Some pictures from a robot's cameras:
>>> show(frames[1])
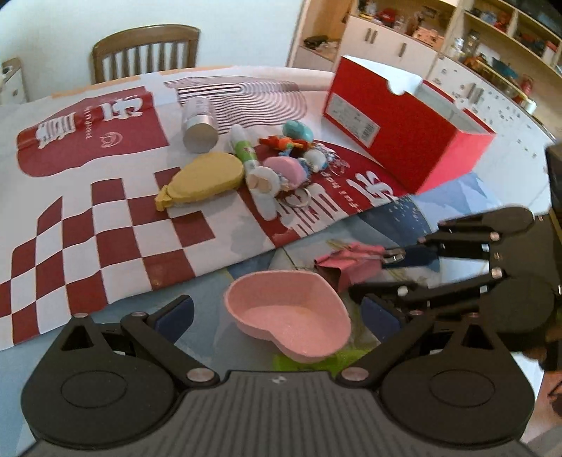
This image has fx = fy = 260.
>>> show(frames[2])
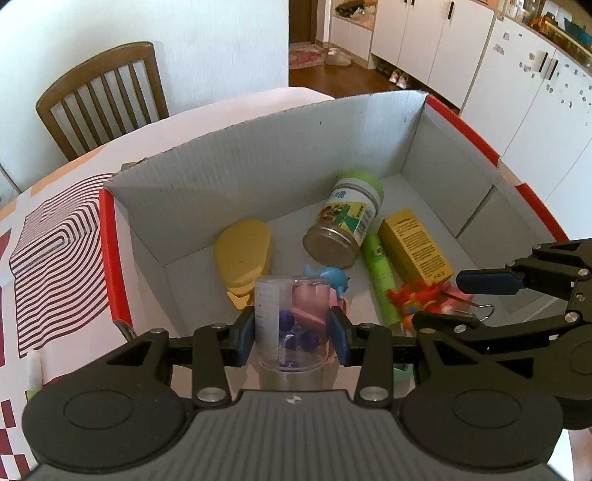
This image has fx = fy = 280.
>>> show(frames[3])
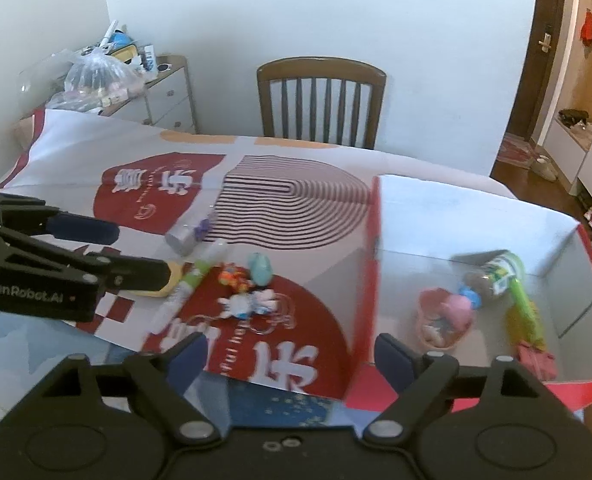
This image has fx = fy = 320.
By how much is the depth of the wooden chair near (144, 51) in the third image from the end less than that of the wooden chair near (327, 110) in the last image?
0.382 m.
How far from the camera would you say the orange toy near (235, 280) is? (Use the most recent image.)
Around 0.339 m.
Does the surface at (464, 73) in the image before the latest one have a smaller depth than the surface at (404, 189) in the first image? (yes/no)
No.
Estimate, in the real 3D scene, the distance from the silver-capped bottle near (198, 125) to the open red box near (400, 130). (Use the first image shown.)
Around 0.247 m.
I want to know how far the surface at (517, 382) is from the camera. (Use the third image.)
Around 0.068 m.
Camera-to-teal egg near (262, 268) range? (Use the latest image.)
Around 0.342 m.
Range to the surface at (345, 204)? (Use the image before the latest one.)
Around 0.216 m.
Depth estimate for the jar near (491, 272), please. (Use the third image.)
Around 0.311 m.
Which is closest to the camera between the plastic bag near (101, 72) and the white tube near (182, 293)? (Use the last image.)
The white tube.
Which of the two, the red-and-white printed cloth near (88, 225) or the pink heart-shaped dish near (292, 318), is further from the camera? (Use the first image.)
The red-and-white printed cloth.
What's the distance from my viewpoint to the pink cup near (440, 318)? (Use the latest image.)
Around 0.294 m.
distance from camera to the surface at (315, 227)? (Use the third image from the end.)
Around 0.237 m.
